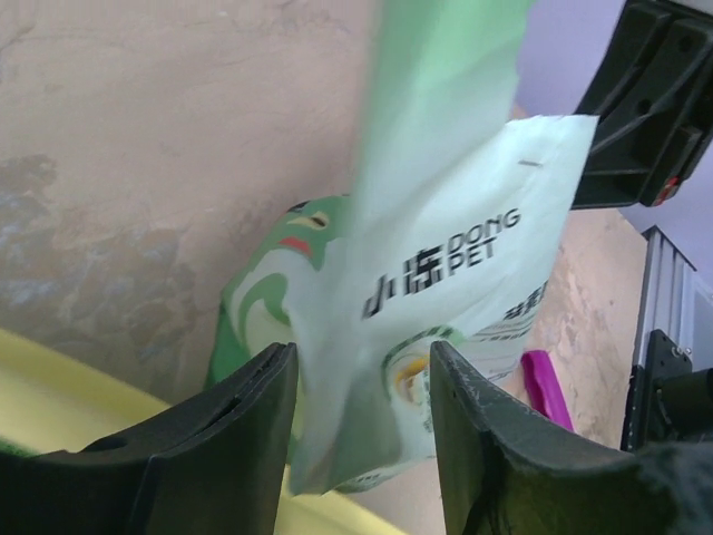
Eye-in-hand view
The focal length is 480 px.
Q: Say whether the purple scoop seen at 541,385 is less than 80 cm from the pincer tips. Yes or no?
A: yes
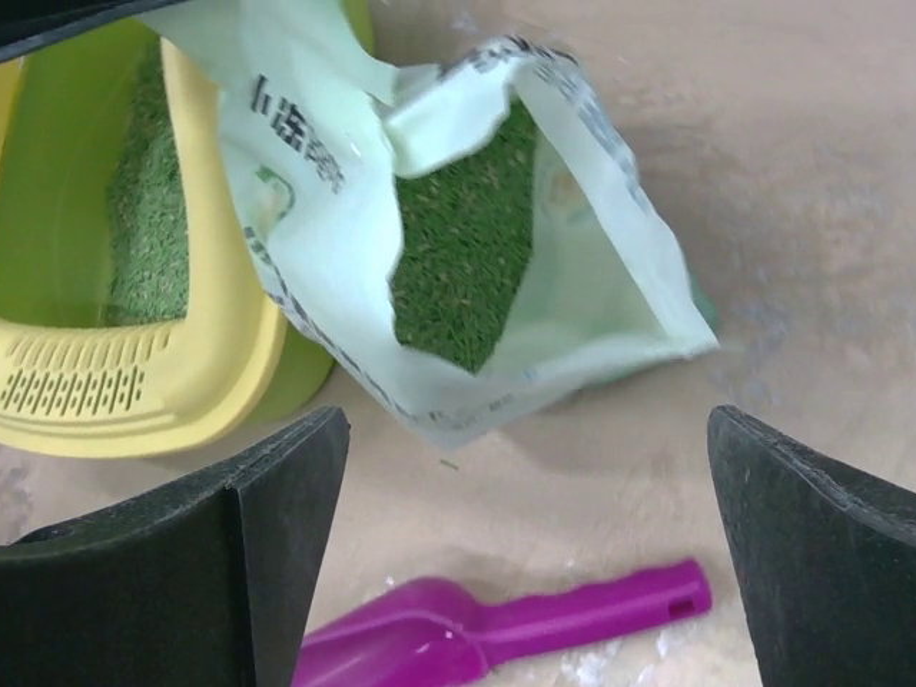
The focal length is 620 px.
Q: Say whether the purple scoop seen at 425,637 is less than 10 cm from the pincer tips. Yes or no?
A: no
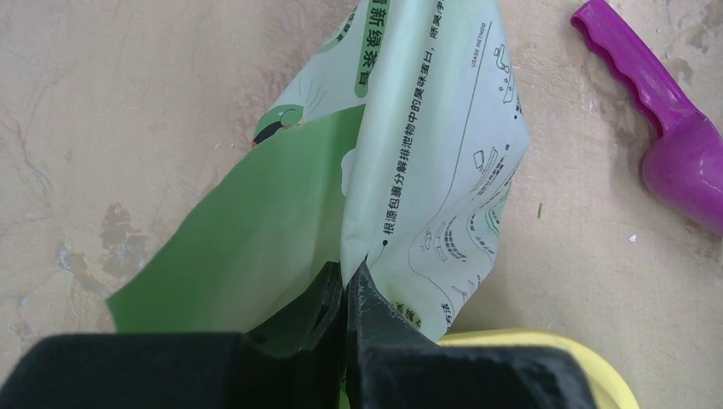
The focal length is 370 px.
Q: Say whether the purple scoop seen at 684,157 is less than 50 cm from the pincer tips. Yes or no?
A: yes
